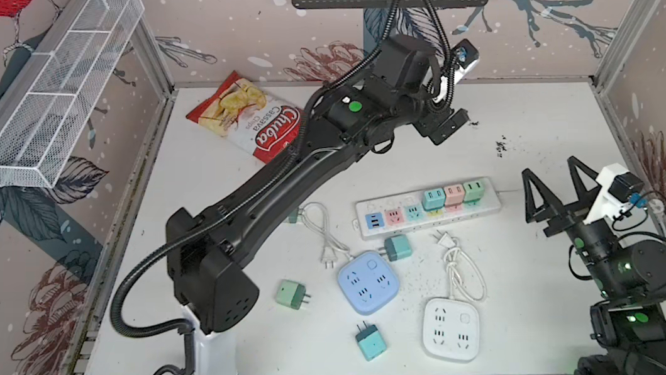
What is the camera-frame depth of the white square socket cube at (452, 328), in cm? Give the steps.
True size: about 10.3 cm
Edge pixels: (422, 328), (481, 328)
Size in the image = 481 - 422 = 59 px
Focal length: about 460 px
Depth = focal length * true size / size in the image = 460 * 10.3 / 59 = 80.3 cm
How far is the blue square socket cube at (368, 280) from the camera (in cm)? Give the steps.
True size: about 11.0 cm
Edge pixels: (354, 254), (383, 307)
Size in the image = sqrt((383 - 354)^2 + (307 - 254)^2) = 60 px
Depth = focal length * true size / size in the image = 460 * 11.0 / 60 = 84.3 cm
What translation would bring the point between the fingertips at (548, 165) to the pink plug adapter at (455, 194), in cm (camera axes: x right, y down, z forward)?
-10.6, 7.9, 20.9
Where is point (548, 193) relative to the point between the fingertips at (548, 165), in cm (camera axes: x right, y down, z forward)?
-2.8, 3.4, -6.9
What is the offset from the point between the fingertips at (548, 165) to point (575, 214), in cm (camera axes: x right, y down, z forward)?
0.3, 6.2, -8.4
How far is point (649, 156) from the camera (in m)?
1.075
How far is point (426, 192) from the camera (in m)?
0.933
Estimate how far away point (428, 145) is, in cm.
70.3
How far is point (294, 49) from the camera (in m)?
1.212
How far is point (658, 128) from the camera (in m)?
1.050
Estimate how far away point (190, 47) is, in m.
1.191
